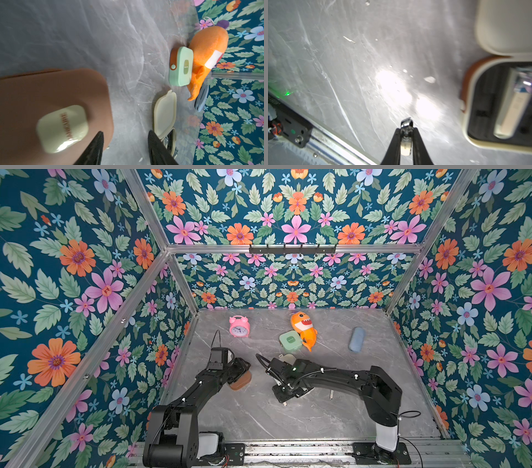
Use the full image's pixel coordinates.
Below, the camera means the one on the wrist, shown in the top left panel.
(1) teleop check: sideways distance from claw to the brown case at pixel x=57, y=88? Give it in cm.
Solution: For the brown case at pixel x=57, y=88: 6.6 cm left.
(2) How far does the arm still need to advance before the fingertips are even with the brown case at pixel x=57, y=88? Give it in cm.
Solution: 1.2 cm more.
